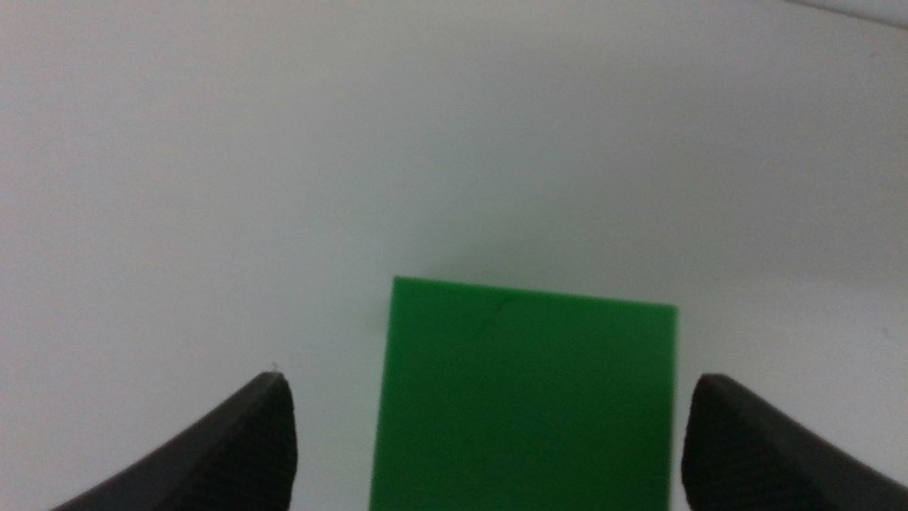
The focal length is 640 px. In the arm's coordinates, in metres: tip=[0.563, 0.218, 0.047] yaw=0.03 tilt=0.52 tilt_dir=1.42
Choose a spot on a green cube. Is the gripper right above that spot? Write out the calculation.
Green cube: pixel (525, 418)
Going straight down, the gripper lands at: (490, 425)
Gap right in the image ≈ 0.006 m
Gap up in the image ≈ 0.001 m
Image right, in the arm's axes = (cos(yaw), sin(yaw)) = (cos(0.03), sin(0.03)) = (1.000, 0.030)
Image up, in the arm's axes = (-sin(yaw), cos(yaw)) = (-0.030, 1.000)
Move = gap right × image right + gap up × image up = 0.006 × (1.000, 0.030) + 0.001 × (-0.030, 1.000) = (0.006, 0.001) m
New position = tip + move = (0.563, 0.218) + (0.006, 0.001) = (0.569, 0.219) m
Distance to move = √(0.006² + 0.001²) = 0.006 m
Lined up (within 0.02 m)? 0.006 < 0.02, so yes
